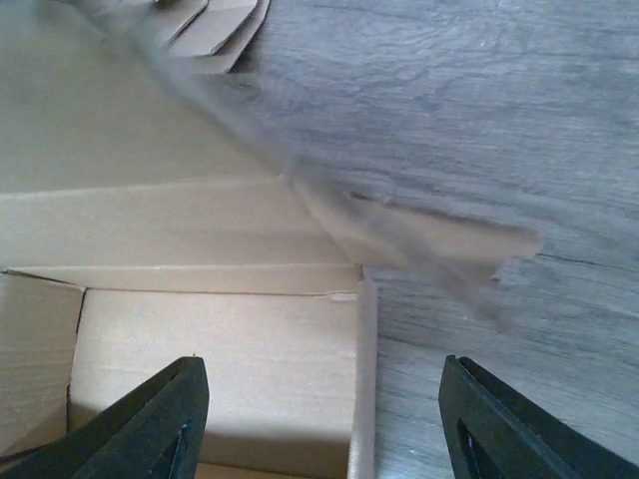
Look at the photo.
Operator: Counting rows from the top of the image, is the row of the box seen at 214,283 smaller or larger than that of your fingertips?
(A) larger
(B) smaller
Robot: B
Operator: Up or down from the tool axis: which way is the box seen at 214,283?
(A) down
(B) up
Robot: A
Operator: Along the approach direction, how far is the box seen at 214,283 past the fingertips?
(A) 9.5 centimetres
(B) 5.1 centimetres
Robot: A
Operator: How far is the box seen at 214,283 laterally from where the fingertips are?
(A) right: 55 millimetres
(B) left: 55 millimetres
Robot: B
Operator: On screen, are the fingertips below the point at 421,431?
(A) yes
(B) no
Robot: B
